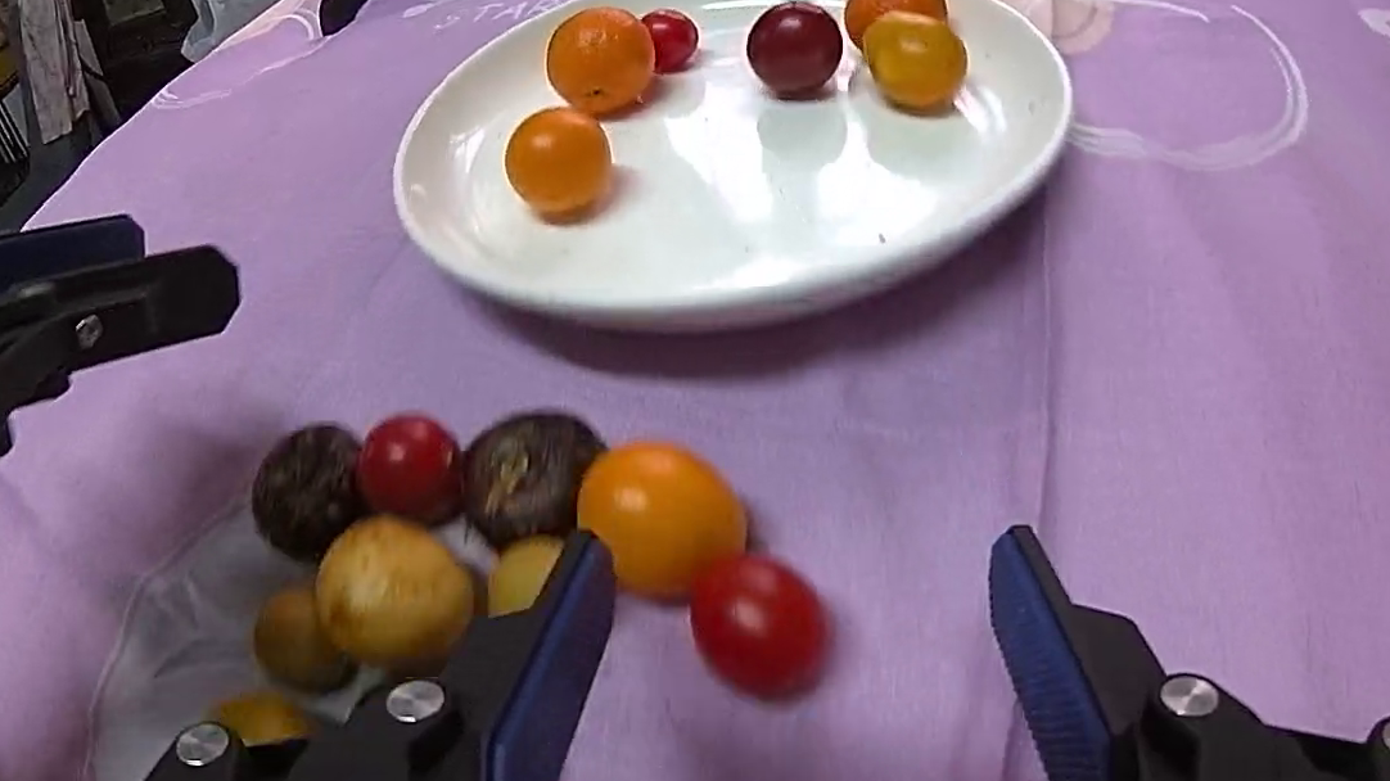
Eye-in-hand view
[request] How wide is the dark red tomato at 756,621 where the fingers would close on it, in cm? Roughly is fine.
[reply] 3 centimetres or so.
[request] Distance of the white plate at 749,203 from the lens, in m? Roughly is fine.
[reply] 0.27 metres, roughly.
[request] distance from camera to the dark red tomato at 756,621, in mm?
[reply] 150 millimetres.
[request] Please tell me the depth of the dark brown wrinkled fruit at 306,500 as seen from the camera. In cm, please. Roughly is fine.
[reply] Looks like 18 centimetres.
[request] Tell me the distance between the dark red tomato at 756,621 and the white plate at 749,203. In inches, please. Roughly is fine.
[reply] About 6 inches, straight-line.
